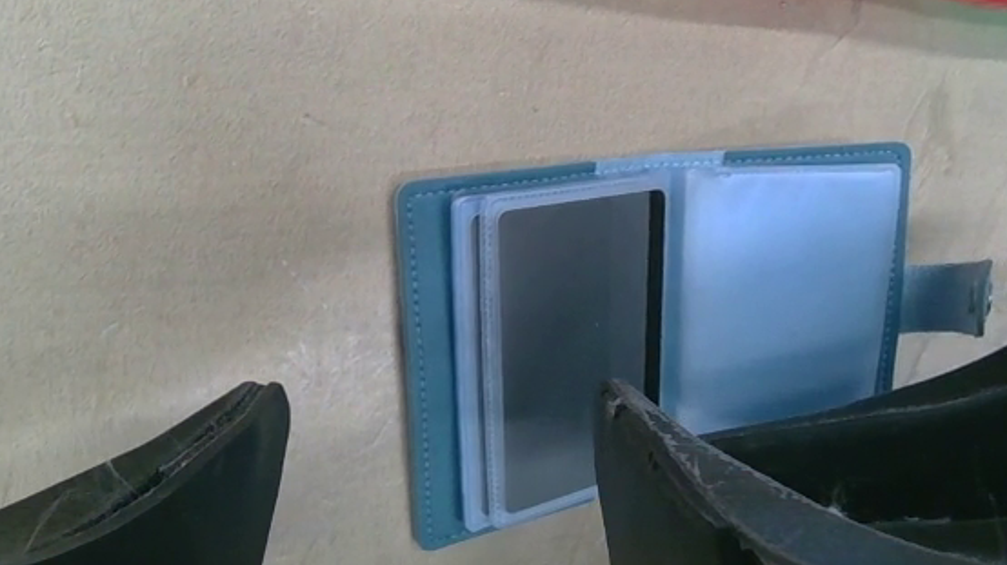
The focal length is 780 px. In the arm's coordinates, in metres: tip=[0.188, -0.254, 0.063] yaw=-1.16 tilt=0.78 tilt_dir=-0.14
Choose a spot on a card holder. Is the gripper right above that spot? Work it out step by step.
Card holder: pixel (693, 277)
Where the gripper would land: (345, 332)
Offset right in the image ≈ 0.103 m
Offset up in the image ≈ 0.006 m
Image right, in the arm's axes = (cos(yaw), sin(yaw)) = (cos(-1.16), sin(-1.16)) = (0.399, -0.917)
Image up, in the arm's axes = (-sin(yaw), cos(yaw)) = (0.917, 0.399)
Move = offset right × image right + offset up × image up = 0.103 × (0.399, -0.917) + 0.006 × (0.917, 0.399) = (0.047, -0.092) m
Target = tip + move = (0.188, -0.254) + (0.047, -0.092) = (0.235, -0.346) m
Length of the move = √(0.047² + (-0.092)²) = 0.103 m
Lined up (within 0.02 m)? 0.103 ≥ 0.02, so no
